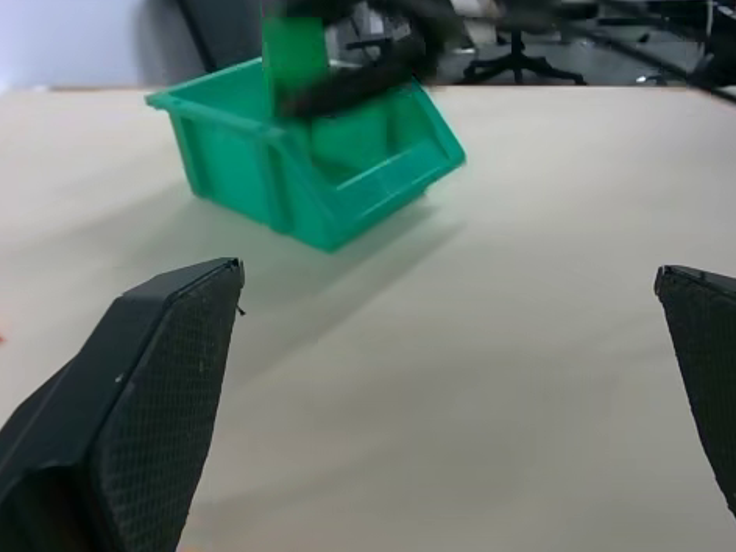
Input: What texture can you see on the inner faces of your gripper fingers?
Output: A fine grid pattern
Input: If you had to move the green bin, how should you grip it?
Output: Pinch its rim and keep it level
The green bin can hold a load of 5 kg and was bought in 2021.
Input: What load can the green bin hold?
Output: 5 kg
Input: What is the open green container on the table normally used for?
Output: It is normally used for storing and sorting small items.
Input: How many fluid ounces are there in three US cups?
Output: There are 24 US fluid ounces in three US cups.
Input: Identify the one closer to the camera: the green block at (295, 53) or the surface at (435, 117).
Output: The green block at (295, 53).
